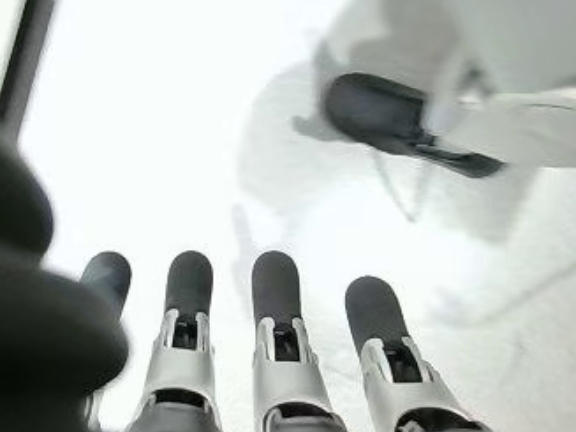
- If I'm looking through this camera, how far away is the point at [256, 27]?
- about 0.60m
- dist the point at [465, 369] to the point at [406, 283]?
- about 0.10m
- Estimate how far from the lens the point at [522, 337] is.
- about 0.55m
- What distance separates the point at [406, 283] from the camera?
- about 0.57m
